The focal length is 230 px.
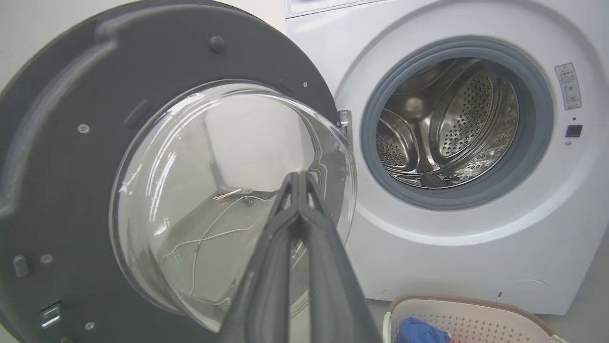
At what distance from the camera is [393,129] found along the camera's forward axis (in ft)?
2.709

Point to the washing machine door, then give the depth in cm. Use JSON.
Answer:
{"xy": [53, 157], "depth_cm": 17.2}

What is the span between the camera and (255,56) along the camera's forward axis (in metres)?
0.282

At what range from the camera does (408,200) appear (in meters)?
0.520

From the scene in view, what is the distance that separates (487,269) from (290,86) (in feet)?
1.934

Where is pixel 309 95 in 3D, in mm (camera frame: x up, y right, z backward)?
(108, 11, -363)

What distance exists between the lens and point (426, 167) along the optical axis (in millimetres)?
856

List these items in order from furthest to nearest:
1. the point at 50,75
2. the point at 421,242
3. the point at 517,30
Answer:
the point at 421,242 > the point at 517,30 > the point at 50,75

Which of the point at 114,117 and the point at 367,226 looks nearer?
the point at 114,117

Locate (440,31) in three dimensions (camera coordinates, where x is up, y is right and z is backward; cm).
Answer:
(23.0, 23.8, -39.2)

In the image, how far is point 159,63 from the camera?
212mm

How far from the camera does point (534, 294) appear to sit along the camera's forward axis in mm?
510

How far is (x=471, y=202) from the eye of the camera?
19.10 inches

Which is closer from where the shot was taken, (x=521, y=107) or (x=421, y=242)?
(x=521, y=107)

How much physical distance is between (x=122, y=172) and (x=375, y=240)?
518mm

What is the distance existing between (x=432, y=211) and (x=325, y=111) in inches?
13.27

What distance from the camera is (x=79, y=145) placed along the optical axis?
182 mm

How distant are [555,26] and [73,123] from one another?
0.633 metres
